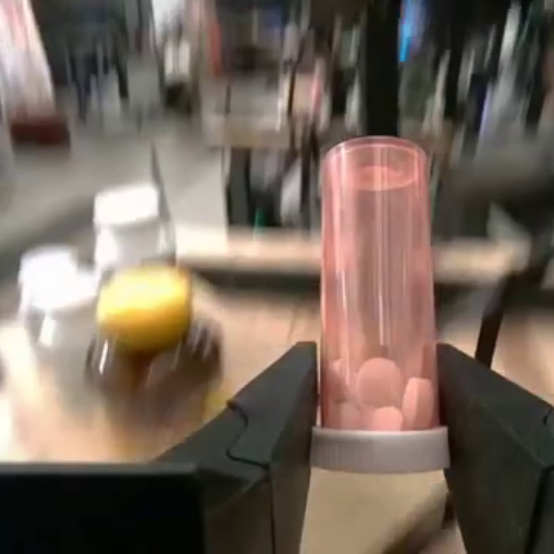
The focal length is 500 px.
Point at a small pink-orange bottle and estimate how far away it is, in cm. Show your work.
Pixel: (377, 277)
Edges: (379, 136), (379, 473)
Span in pixels = 473 − 136 = 337 px
Physical span ≈ 6.6 cm
Distance = focal length × physical span ÷ span in pixels = 500 × 6.6 ÷ 337 = 9.8 cm
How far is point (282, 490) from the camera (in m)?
0.065
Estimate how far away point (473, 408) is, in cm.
7.8
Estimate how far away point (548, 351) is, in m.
0.523
